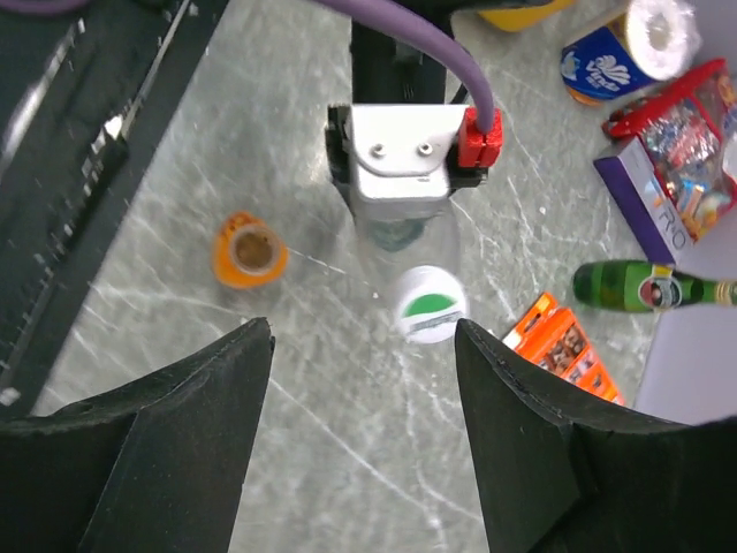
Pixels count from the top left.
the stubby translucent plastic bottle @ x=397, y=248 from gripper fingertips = 9.0cm.
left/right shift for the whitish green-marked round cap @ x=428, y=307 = Right by 2.7cm.
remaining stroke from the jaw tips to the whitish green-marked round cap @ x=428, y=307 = 3.2cm.
